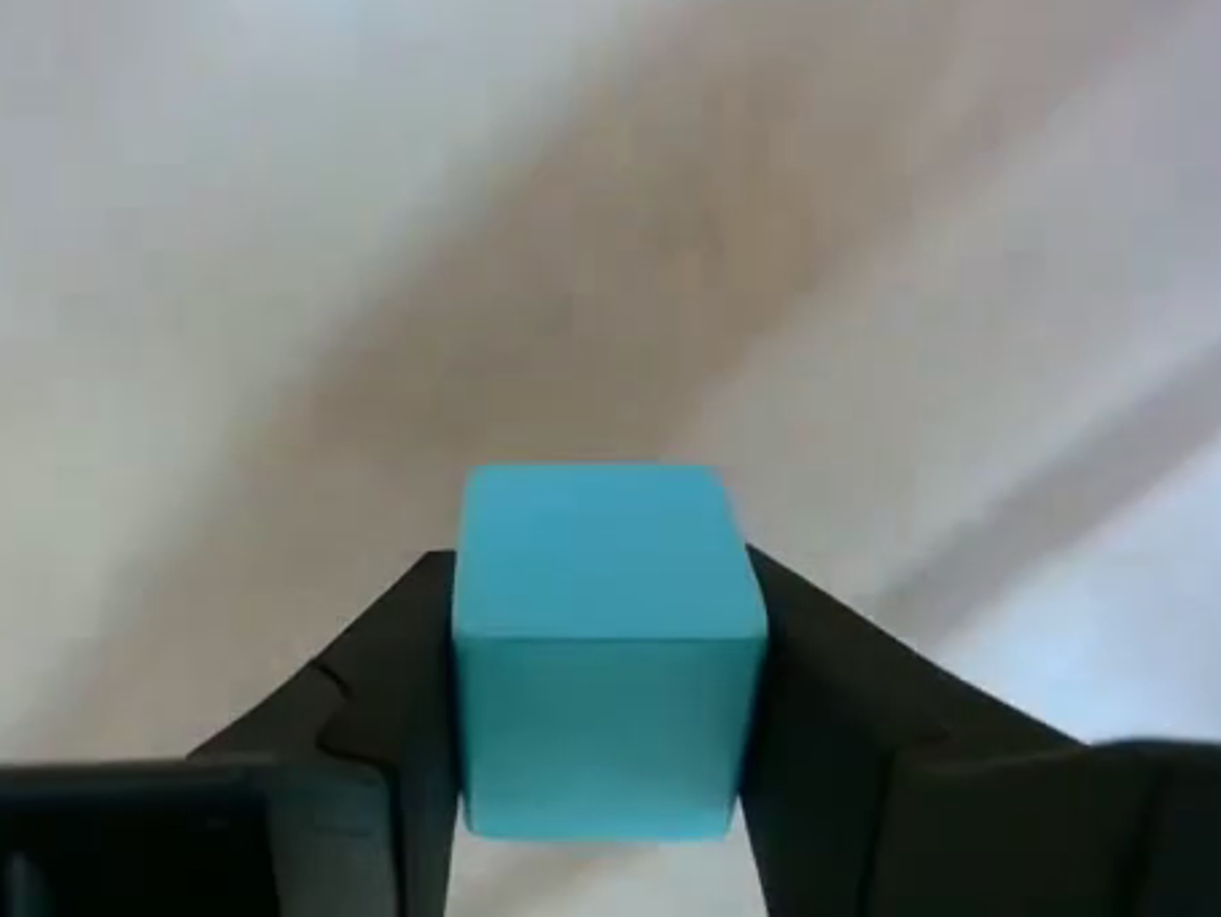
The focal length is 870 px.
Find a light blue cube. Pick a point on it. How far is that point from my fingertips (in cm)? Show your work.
Where the fingertips would meet: pixel (576, 595), depth: about 11.0 cm
Light blue cube: pixel (601, 652), depth: about 8.0 cm
Forward = object depth - fingertip depth = 8.0 - 11.0 = -3.0 cm
Right of the fingertips: about 0.0 cm
Down from the fingertips: about 0.0 cm
Straight-line distance = sqrt(forward^2 + right^2 + down^2) = sqrt((-3.0)^2 + 0.0^2 + 0.0^2) = 3.0 cm
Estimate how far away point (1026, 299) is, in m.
0.118
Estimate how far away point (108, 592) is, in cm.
13.7
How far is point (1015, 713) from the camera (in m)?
0.066
